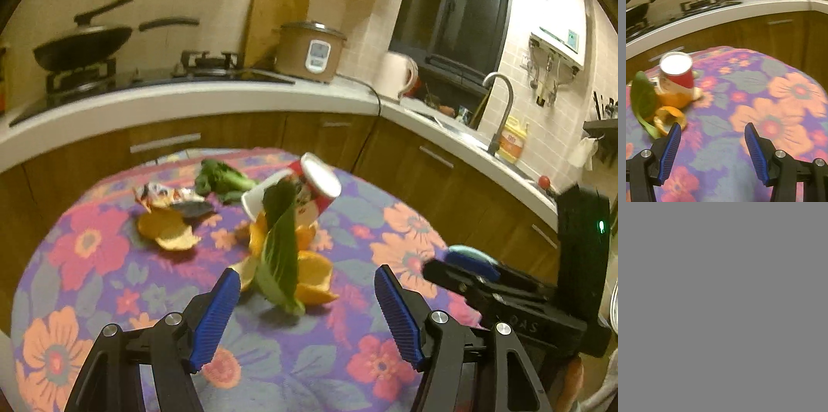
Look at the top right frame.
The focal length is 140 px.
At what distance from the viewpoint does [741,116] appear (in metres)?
0.219

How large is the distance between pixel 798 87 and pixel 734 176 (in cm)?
18.3

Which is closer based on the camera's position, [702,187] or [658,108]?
[702,187]

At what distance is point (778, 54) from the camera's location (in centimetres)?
63.6

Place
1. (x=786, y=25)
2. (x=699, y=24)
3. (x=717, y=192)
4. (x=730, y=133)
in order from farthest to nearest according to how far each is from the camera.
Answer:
(x=786, y=25) > (x=699, y=24) > (x=730, y=133) > (x=717, y=192)

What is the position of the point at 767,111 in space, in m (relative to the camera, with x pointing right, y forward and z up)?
(0.063, 0.215, -0.016)

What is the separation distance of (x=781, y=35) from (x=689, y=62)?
0.536 meters

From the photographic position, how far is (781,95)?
0.231 meters

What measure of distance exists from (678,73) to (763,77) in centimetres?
16.4

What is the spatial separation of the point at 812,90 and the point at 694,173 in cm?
23.2

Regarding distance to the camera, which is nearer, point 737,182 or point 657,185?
point 657,185

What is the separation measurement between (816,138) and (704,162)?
0.505 feet

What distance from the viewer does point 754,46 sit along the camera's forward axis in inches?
22.64

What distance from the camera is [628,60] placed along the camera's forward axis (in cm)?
43.3

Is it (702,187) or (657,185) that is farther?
(702,187)

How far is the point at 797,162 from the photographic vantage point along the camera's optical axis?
73 mm

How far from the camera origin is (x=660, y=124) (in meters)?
0.212

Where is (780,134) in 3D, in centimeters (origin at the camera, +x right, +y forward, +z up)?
(7.3, 18.0, -4.6)

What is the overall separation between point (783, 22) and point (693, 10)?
1.460ft

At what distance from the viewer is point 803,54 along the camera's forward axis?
67.6 cm

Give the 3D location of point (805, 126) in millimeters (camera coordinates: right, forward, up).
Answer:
(111, 178, -37)

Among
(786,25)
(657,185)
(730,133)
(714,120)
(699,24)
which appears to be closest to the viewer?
(657,185)

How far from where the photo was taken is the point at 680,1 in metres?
0.786
